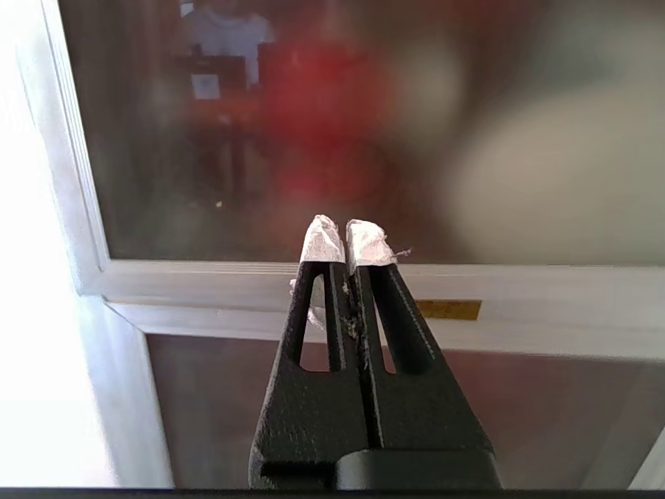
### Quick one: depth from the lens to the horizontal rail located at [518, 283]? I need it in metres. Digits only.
0.394

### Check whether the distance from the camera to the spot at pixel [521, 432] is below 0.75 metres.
Yes

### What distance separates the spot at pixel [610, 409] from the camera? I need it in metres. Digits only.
0.464

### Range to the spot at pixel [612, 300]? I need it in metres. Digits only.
0.398

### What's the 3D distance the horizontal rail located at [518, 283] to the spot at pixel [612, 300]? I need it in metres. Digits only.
0.083

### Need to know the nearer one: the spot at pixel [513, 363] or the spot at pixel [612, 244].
spot at pixel [612, 244]

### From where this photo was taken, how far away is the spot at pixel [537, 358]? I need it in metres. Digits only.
0.433

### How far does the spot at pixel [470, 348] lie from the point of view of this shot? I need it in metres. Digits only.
0.429

